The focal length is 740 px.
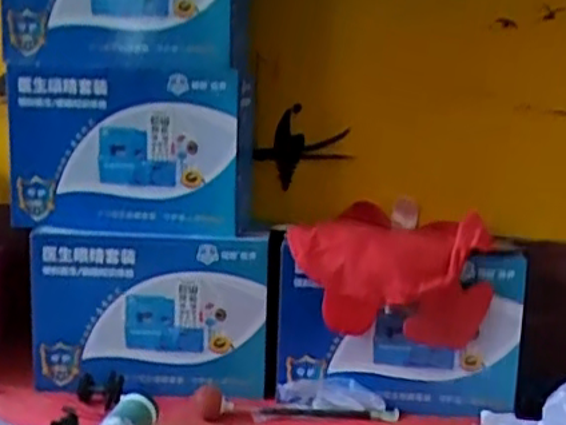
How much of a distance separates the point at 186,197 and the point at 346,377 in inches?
18.07

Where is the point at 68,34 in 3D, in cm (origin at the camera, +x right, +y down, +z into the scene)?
(-40.2, -33.4, 140.8)

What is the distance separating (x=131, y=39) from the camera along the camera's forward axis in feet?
4.497

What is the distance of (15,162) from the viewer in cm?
145.8

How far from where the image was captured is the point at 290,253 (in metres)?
1.377

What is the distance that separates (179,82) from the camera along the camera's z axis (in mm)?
1386

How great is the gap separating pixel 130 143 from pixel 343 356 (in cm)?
57.0

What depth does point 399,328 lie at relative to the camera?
4.527ft

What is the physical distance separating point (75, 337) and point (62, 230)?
211 millimetres

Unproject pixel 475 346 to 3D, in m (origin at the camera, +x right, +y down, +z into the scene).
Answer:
(0.371, 0.258, 1.416)

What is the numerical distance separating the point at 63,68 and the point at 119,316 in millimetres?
482

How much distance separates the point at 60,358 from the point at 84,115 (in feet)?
1.556

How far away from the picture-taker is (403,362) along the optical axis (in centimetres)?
140.1

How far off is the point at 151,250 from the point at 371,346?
456 mm

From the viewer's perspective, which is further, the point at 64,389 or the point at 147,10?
the point at 64,389

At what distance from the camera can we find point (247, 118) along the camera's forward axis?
1371mm

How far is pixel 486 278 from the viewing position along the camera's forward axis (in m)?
1.409

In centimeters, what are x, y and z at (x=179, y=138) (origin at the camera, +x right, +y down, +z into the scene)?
(-19.2, -13.8, 139.0)

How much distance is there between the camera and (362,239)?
1297 mm
